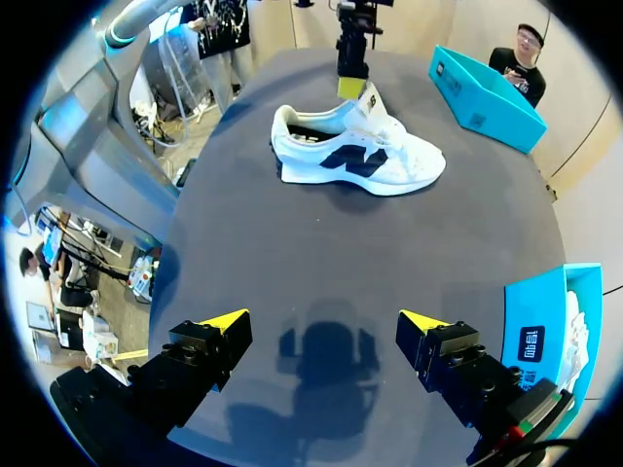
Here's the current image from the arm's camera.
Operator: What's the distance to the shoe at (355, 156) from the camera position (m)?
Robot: 0.265 m
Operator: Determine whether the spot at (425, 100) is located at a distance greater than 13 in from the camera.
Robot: yes
